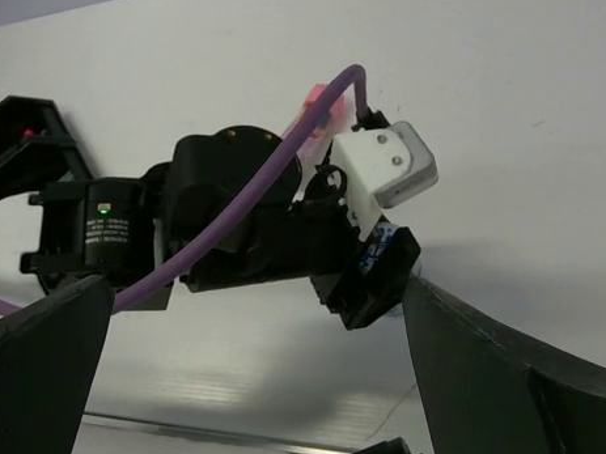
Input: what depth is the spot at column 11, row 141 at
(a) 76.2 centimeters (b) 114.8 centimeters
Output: a
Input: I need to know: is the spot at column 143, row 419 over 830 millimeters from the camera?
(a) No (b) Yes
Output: a
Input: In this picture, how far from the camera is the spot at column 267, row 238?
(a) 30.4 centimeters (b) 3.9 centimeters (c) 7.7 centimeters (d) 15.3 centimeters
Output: a
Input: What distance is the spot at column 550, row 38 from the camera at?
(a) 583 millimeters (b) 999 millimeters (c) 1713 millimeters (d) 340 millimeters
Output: a
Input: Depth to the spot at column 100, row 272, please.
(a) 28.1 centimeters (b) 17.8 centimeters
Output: a
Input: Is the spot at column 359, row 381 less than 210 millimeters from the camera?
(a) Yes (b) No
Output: b
